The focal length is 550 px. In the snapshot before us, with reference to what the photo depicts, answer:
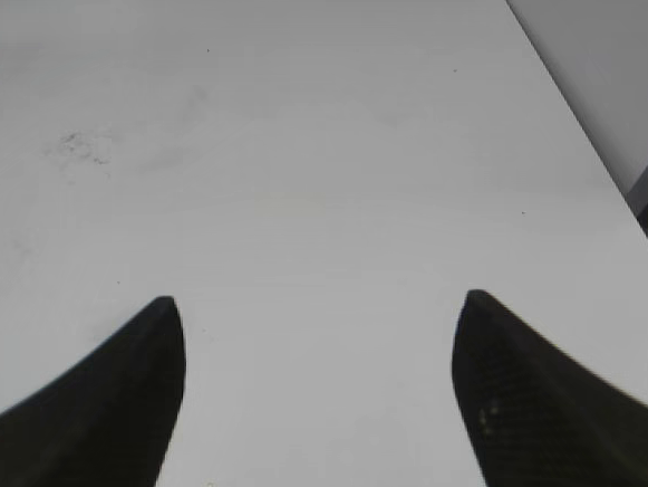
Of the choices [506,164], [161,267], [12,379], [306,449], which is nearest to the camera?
[306,449]

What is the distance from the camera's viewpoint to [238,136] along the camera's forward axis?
18.22 inches

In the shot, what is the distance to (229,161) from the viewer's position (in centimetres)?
44.7

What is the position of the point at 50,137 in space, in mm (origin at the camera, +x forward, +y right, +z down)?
(461, -229, -88)

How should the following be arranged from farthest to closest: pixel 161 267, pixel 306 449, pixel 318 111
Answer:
pixel 318 111, pixel 161 267, pixel 306 449

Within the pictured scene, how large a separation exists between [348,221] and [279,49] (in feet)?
0.713

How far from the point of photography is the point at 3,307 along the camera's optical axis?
371mm

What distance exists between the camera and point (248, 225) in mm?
411

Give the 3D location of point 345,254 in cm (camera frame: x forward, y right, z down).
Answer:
(39.6, 1.5, 0.8)

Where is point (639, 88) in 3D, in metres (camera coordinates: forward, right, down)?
(0.449, 0.260, -0.127)

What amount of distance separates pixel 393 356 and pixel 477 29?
36.6 centimetres

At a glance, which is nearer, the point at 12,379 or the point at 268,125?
the point at 12,379

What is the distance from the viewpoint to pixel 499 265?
0.392m

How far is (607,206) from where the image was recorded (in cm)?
42.2

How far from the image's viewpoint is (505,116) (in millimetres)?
478

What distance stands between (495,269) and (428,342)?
77 millimetres

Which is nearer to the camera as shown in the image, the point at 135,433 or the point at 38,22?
the point at 135,433

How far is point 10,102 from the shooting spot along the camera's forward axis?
48.4 cm

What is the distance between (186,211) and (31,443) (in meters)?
0.359

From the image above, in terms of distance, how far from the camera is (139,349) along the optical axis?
0.307ft

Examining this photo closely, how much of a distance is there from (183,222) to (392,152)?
17.8 centimetres

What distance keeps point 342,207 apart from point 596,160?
8.42 inches
